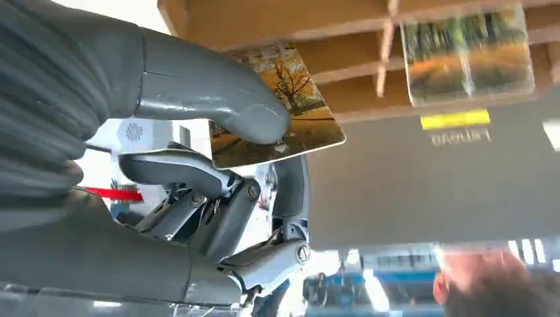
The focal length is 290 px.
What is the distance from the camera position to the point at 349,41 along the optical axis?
0.172 metres

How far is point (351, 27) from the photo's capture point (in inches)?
5.44

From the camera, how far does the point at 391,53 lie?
6.32 inches

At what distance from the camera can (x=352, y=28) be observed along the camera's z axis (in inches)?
5.44

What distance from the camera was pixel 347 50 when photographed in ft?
0.556

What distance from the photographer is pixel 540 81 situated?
17.0 cm

